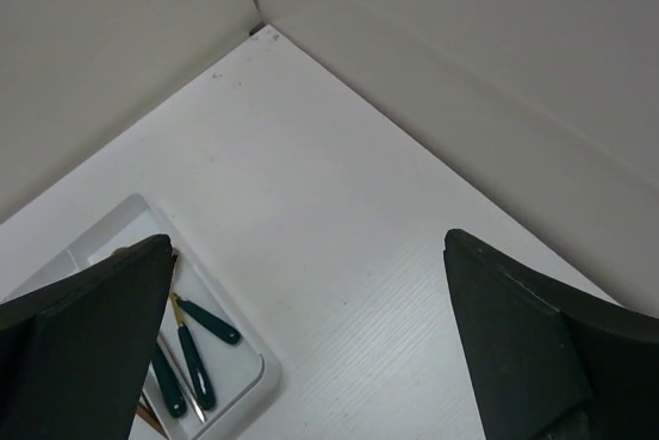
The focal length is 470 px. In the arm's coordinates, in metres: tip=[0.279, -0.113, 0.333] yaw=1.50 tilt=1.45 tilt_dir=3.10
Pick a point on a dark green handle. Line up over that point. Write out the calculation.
Dark green handle: pixel (200, 380)
Spot straight below the gripper: (410, 393)
Offset right in the image: about -0.189 m
Offset up in the image: about 0.017 m
Image right, in the arm's axes = (cos(yaw), sin(yaw)) = (cos(1.50), sin(1.50)) = (0.071, 0.997)
Image up, in the arm's axes = (-sin(yaw), cos(yaw)) = (-0.997, 0.071)
Move = offset right * image right + offset up * image up = -0.189 * (0.071, 0.997) + 0.017 * (-0.997, 0.071) = (-0.030, -0.187) m
Target = tip + move = (0.279, -0.113) + (-0.030, -0.187) = (0.249, -0.300) m
Distance to move = sqrt((-0.030)^2 + (-0.187)^2) = 0.189 m
Already lined up (within 0.02 m)? 0.189 >= 0.02, so no
